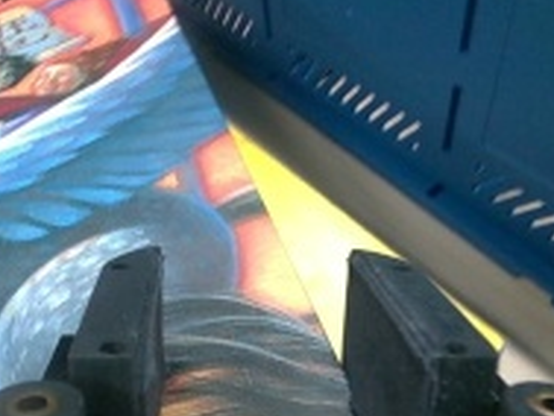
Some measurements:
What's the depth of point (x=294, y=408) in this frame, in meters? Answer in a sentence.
Point (x=294, y=408) lies at roughly 0.091 meters from the camera.
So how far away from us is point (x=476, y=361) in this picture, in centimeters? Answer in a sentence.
Point (x=476, y=361) sits 7.0 centimeters from the camera.
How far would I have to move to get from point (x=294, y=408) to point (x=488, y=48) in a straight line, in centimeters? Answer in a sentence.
The estimated distance from point (x=488, y=48) to point (x=294, y=408) is 11.1 centimeters.
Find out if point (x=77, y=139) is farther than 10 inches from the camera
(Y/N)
N
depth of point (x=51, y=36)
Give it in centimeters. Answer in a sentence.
Point (x=51, y=36) sits 17.1 centimeters from the camera.
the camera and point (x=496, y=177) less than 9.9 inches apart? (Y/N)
Y
